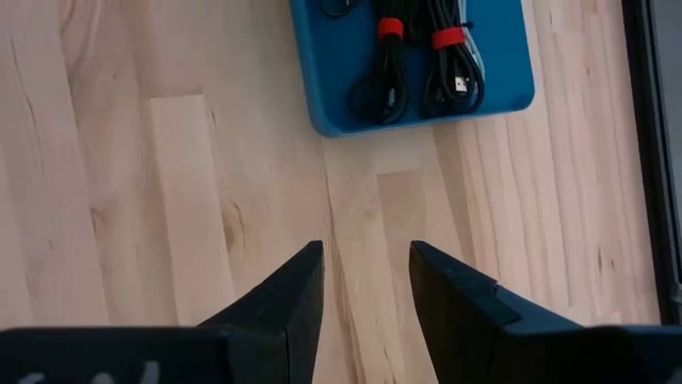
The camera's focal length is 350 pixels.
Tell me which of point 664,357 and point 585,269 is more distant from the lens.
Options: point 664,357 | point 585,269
point 585,269
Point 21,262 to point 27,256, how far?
0.5 cm
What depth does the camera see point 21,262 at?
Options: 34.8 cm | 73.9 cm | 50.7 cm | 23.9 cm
23.9 cm
